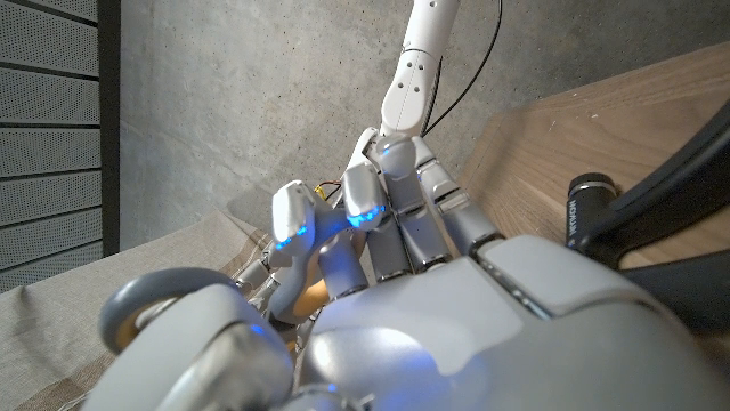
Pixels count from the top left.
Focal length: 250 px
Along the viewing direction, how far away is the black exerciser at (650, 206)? 11.6 cm
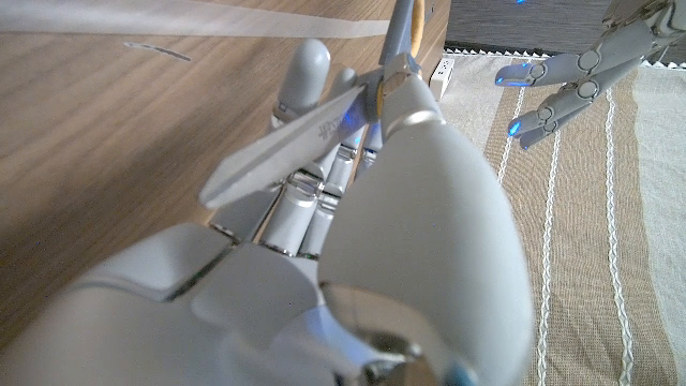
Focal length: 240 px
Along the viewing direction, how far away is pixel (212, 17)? 17.9 cm
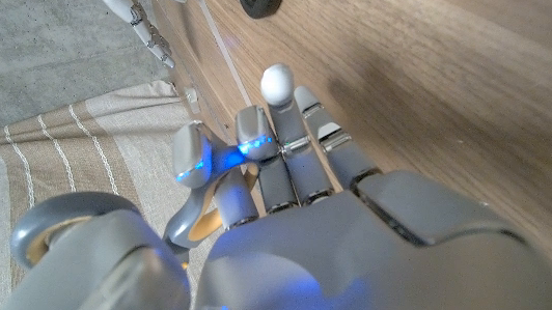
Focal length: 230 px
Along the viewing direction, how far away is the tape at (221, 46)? 37.0 cm
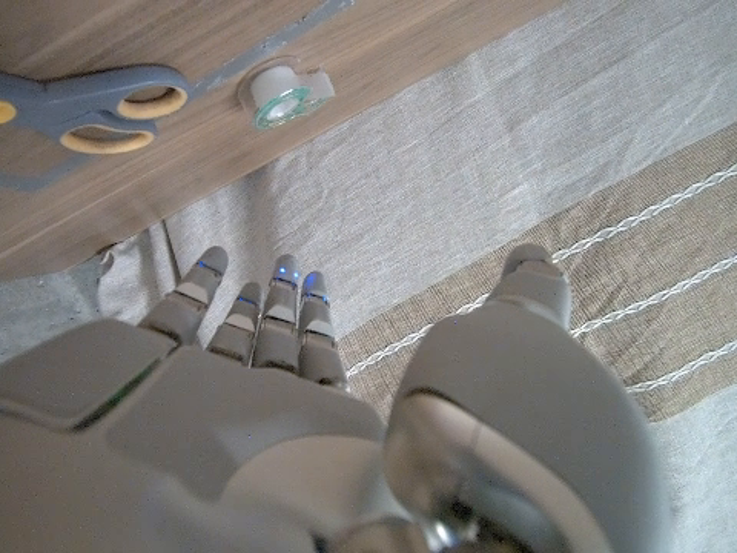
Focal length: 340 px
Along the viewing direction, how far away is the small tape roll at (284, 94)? 26.8 cm
